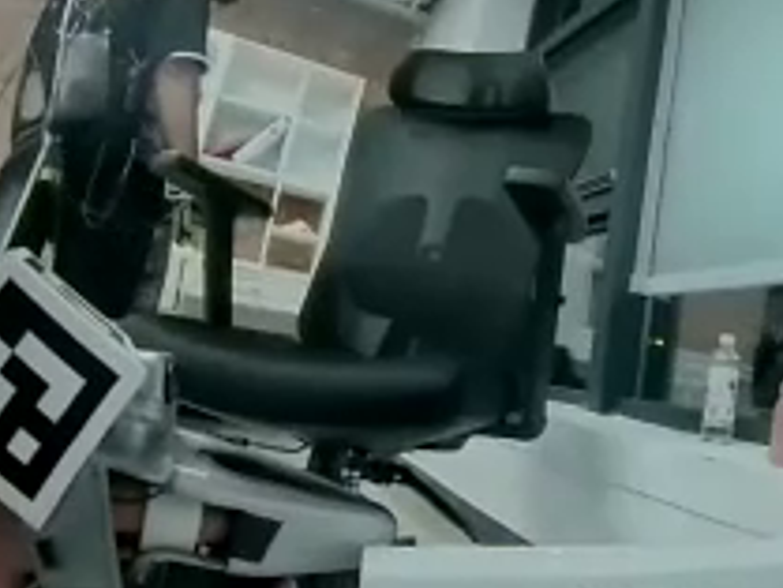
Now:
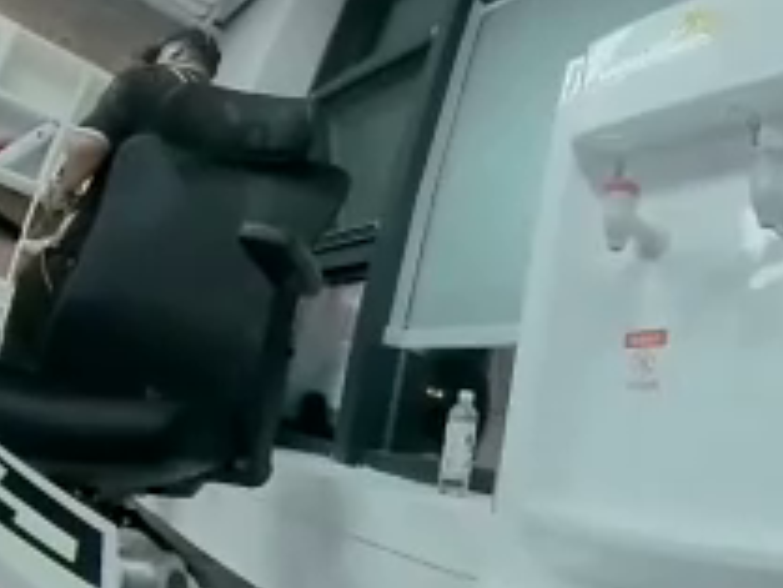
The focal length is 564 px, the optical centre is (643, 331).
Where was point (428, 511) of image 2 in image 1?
[705, 461]
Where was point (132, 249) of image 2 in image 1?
[382, 214]
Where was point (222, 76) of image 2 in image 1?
[442, 46]
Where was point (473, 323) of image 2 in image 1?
[725, 265]
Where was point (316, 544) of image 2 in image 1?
[578, 497]
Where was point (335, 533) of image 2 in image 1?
[599, 485]
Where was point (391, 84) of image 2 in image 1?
[603, 36]
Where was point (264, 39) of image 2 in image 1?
[470, 12]
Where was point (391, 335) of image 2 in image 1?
[637, 282]
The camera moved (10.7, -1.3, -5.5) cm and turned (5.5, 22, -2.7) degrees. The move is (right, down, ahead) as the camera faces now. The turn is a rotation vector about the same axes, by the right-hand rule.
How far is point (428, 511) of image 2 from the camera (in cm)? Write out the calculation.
Match in image 1: (705, 461)
Lens distortion: too large to triangulate
Estimated depth ≈ 85.5 cm
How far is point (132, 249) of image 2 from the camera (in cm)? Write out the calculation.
Match in image 1: (382, 214)
Lens distortion: too large to triangulate
Estimated depth ≈ 82.8 cm
